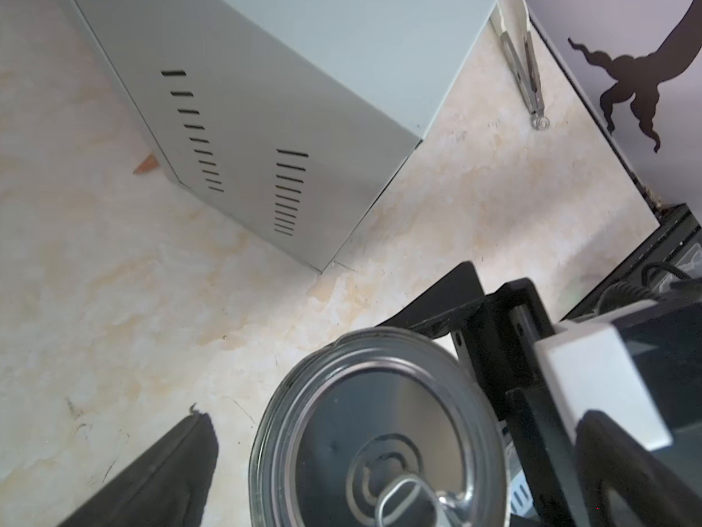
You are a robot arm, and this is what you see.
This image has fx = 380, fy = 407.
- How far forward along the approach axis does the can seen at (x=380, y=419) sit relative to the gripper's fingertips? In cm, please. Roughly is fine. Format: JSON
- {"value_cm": 3}
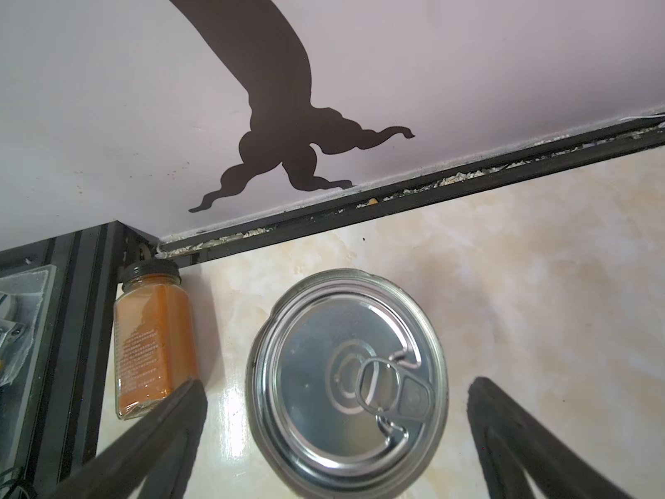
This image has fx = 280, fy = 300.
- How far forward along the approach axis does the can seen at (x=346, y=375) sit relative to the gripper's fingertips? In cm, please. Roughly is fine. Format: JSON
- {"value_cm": 2}
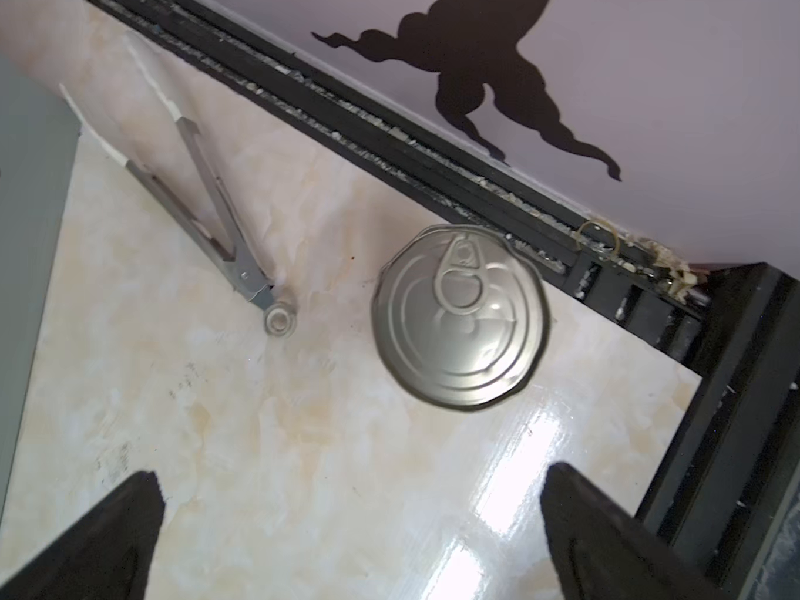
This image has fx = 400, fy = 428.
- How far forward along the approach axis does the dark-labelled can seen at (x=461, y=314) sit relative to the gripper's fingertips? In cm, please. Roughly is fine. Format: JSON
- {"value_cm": 8}
